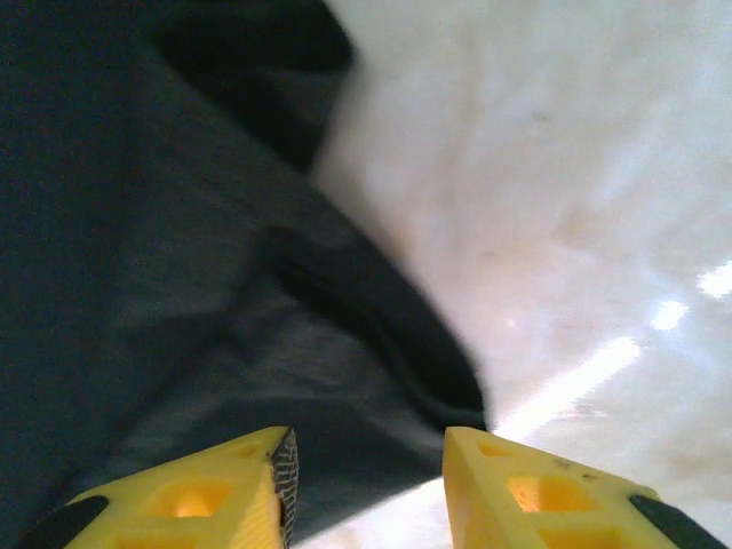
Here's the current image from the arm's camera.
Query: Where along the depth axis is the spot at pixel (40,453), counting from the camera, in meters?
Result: 0.183
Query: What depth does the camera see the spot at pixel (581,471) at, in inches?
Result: 2.7
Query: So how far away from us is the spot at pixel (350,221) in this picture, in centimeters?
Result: 13.8
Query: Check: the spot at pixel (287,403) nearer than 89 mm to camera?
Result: Nope
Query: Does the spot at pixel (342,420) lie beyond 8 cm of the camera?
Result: Yep
